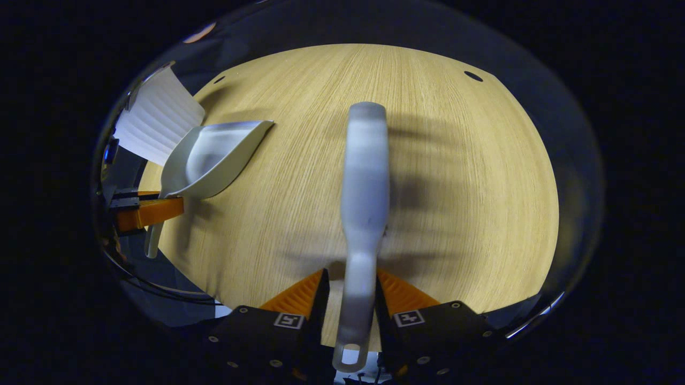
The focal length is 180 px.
What's the 3D distance pixel 247,246 to pixel 344,308 in meters? Round it.
0.13 metres
What distance separates pixel 298,172 from the camera in meters? Round it.
0.17 metres
Straight-line distance, pixel 446,305 to pixel 281,152 in meters? Round it.
0.21 metres
